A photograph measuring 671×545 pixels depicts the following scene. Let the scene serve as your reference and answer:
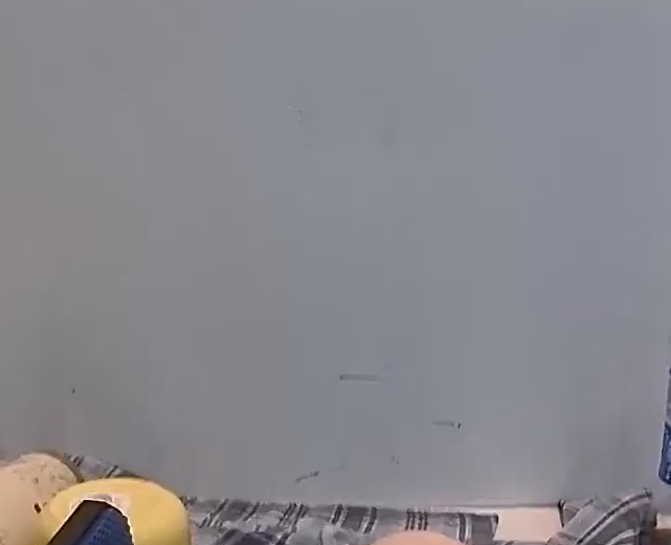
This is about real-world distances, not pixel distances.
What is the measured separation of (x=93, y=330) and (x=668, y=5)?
0.558 m

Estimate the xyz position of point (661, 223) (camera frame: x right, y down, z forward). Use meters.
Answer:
(0.259, -0.043, 0.469)

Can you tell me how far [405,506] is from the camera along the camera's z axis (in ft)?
1.663

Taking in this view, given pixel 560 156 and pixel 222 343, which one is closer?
pixel 560 156

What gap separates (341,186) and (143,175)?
0.164 m

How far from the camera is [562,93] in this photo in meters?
0.470

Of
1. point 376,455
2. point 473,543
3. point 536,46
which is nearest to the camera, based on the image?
point 473,543

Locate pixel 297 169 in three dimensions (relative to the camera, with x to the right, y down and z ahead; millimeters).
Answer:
(-30, -80, 497)

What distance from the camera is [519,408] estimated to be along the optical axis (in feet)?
1.612

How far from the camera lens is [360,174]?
492mm

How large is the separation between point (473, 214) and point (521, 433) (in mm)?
180

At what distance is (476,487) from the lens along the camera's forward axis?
49.9 cm

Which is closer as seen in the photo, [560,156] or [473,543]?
[473,543]

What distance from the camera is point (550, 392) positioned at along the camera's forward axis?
488 mm

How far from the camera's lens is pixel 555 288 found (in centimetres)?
48.2

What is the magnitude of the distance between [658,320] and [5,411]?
58.4cm

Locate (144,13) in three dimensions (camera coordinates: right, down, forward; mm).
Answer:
(-165, -221, 501)

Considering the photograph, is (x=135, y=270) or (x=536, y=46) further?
(x=135, y=270)

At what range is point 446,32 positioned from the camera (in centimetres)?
47.7

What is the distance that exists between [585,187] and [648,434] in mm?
213

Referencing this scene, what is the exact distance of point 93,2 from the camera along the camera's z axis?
505mm

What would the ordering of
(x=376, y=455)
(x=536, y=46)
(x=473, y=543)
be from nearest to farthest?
(x=473, y=543) → (x=536, y=46) → (x=376, y=455)

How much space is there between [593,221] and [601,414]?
0.158m
